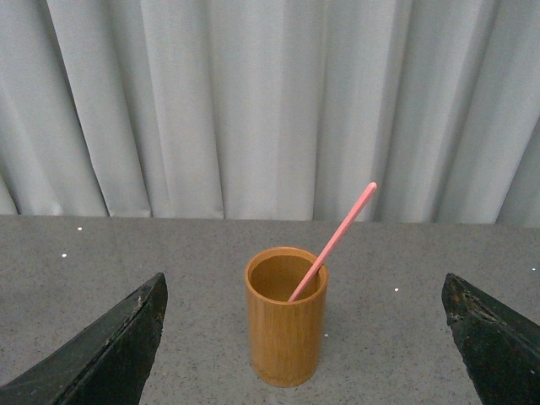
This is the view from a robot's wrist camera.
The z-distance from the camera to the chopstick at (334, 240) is 321 millimetres.
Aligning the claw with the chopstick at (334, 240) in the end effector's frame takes 52 millimetres to the right and 119 millimetres down.
